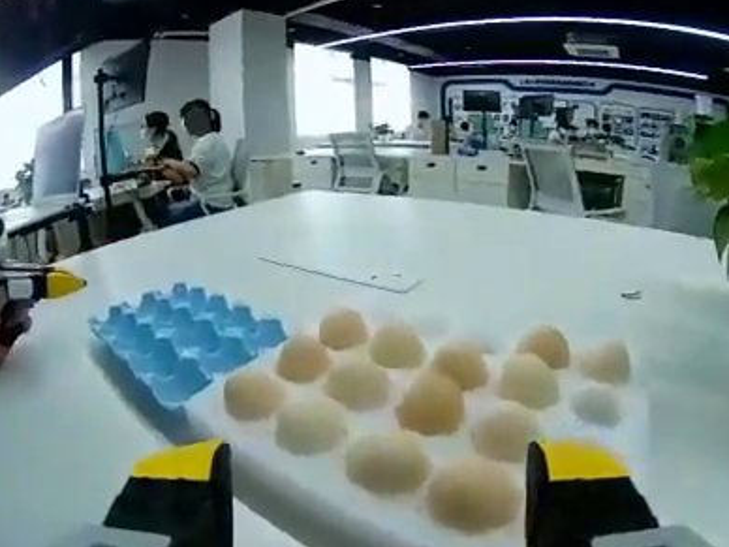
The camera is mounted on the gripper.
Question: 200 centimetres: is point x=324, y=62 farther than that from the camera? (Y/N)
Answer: Y

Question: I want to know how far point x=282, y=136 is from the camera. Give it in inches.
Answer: approximately 178.7 inches

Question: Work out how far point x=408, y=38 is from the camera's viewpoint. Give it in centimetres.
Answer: approximately 530.9 centimetres

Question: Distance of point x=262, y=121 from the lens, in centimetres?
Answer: approximately 426.1 centimetres

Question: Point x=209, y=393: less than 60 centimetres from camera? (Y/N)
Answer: Y

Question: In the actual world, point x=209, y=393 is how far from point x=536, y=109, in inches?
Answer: approximately 228.3 inches

